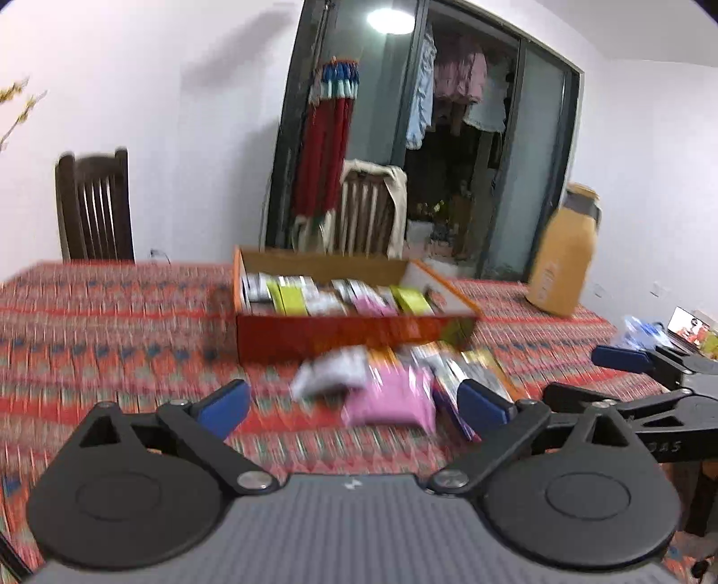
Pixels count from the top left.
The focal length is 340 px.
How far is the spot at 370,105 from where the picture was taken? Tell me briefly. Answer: Looking through the camera, the spot at 370,105 is about 71.0 inches away.
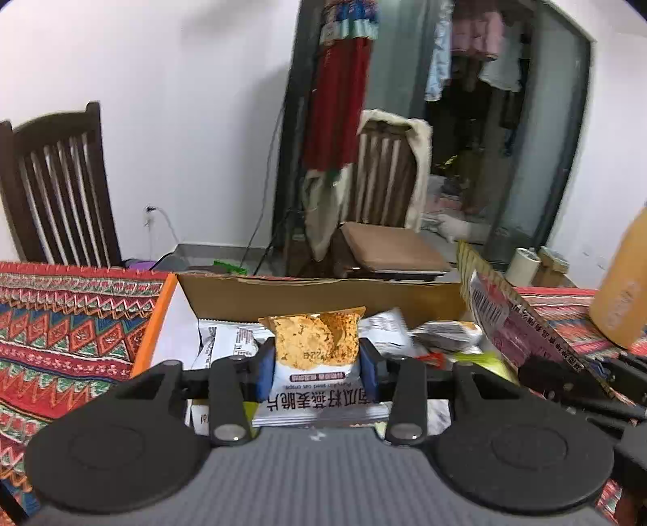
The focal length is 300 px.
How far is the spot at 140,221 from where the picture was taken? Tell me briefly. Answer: Looking through the camera, the spot at 140,221 is about 42.9 inches away.
